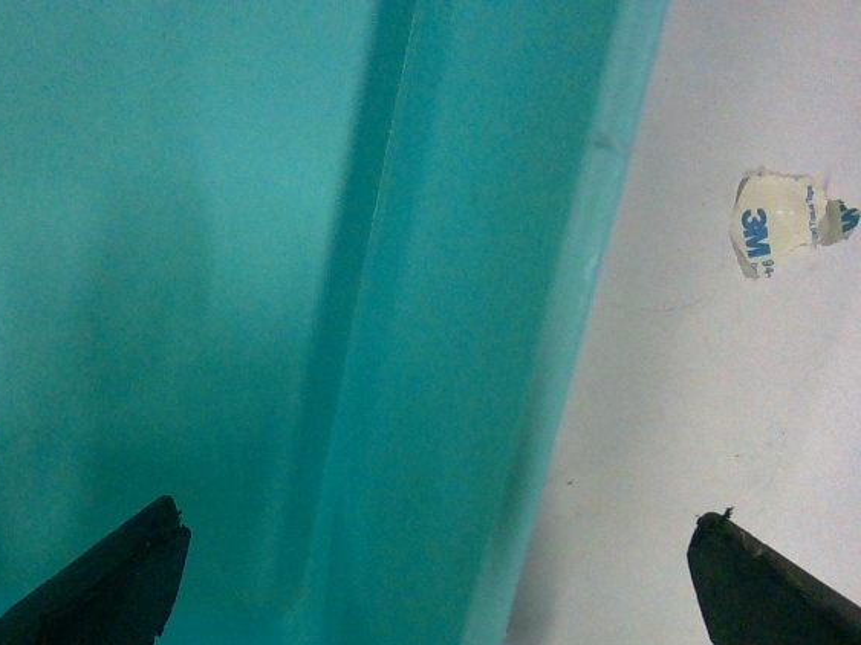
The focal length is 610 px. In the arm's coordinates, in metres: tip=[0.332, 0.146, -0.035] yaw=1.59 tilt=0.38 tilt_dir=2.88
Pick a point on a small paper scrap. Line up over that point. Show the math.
Small paper scrap: pixel (785, 213)
Where the gripper would land: (438, 520)
Offset right in the image ≈ 0.099 m
Offset up in the image ≈ 0.058 m
Image right, in the arm's axes = (cos(yaw), sin(yaw)) = (cos(1.59), sin(1.59)) = (-0.019, 1.000)
Image up, in the arm's axes = (-sin(yaw), cos(yaw)) = (-1.000, -0.019)
Move = offset right × image right + offset up × image up = 0.099 × (-0.019, 1.000) + 0.058 × (-1.000, -0.019) = (-0.060, 0.098) m
Target = tip + move = (0.332, 0.146) + (-0.060, 0.098) = (0.272, 0.244) m
Length of the move = √((-0.060)² + 0.098²) = 0.115 m
Already lined up (within 0.02 m)? 0.115 ≥ 0.02, so no
